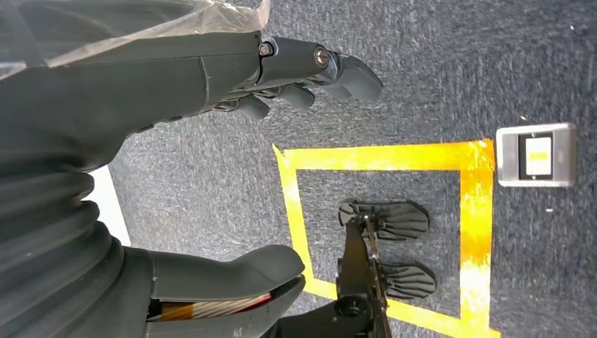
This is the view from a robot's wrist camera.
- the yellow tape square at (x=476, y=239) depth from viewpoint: 69.7 centimeters.
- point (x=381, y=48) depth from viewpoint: 69.3 centimeters.
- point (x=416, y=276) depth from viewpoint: 79.7 centimeters.
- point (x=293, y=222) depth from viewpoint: 102.1 centimeters.
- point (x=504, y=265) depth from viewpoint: 68.0 centimeters.
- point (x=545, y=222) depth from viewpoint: 61.1 centimeters.
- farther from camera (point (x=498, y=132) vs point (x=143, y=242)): Point (x=143, y=242).
